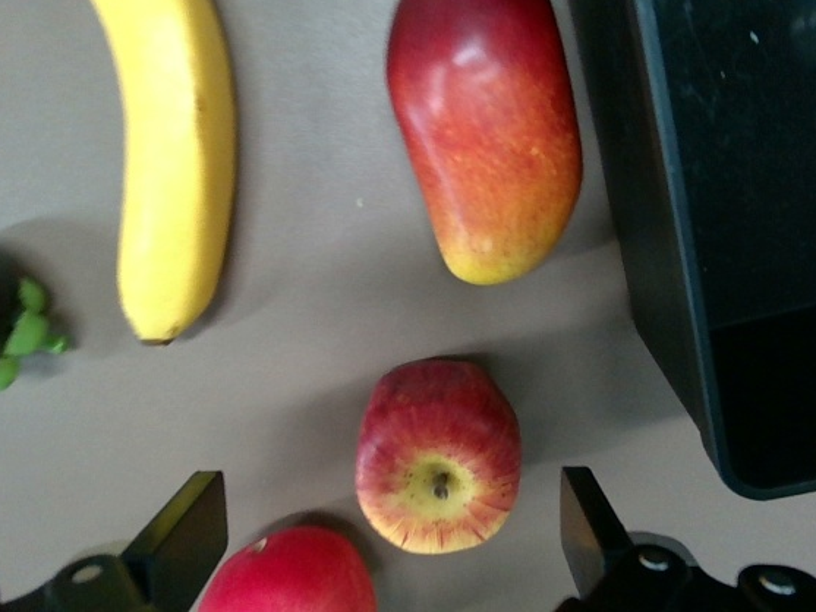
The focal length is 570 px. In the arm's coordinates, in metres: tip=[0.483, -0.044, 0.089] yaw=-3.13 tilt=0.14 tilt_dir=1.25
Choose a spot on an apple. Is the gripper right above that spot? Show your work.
Apple: at (438, 451)
Spot straight below the gripper: (409, 413)
Offset right in the picture ~ 0.010 m
Offset up in the picture ~ -0.011 m
Picture right, in the arm's axes = (cos(yaw), sin(yaw)) = (cos(-3.13), sin(-3.13)) = (-1.000, -0.012)
Picture up, in the arm's axes = (-sin(yaw), cos(yaw)) = (0.012, -1.000)
Move = offset right * picture right + offset up * picture up = 0.010 * (-1.000, -0.012) + (-0.011) * (0.012, -1.000) = (-0.010, 0.011) m
New position = tip + move = (0.483, -0.044) + (-0.010, 0.011) = (0.473, -0.033) m
Distance to move = sqrt((-0.010)**2 + 0.011**2) = 0.015 m
Lined up (within 0.02 m)? 0.015 < 0.02, so yes
